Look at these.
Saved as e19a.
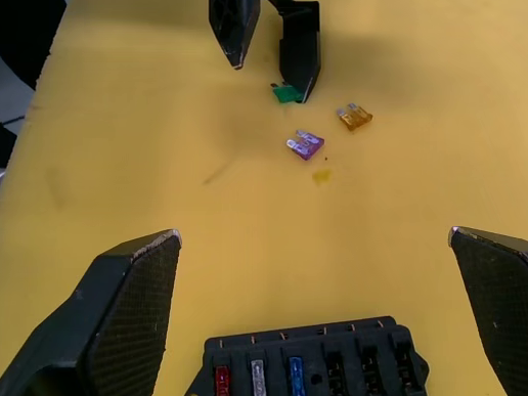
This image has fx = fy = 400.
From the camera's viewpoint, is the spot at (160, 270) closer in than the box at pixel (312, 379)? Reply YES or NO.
YES
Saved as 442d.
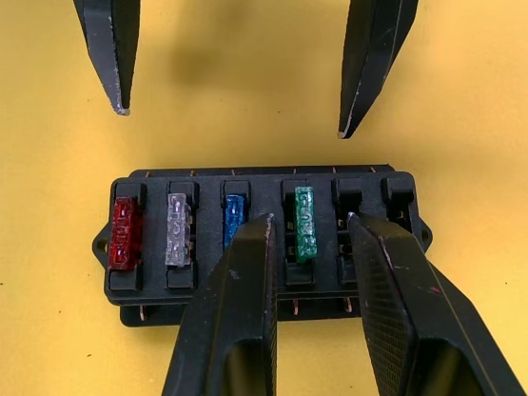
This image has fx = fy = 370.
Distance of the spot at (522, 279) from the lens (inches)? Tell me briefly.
Looks like 5 inches.
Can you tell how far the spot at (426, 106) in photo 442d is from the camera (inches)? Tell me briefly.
Approximately 6 inches.
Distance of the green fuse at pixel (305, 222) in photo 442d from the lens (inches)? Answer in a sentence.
That's 4 inches.
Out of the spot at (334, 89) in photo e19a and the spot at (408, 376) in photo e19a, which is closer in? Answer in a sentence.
The spot at (408, 376) in photo e19a is closer to the camera.
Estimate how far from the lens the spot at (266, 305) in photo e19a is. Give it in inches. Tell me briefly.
8 inches or so.
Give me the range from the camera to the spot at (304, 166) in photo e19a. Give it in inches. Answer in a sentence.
That's 9 inches.
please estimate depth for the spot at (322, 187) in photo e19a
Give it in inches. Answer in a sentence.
The spot at (322, 187) in photo e19a sits about 9 inches away.
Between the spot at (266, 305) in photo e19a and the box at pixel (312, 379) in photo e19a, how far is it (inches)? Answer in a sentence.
I'd say 2 inches.
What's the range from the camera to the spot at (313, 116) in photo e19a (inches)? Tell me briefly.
Depth: 10 inches.
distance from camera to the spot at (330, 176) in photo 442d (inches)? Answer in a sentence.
The camera is 4 inches from the spot at (330, 176) in photo 442d.
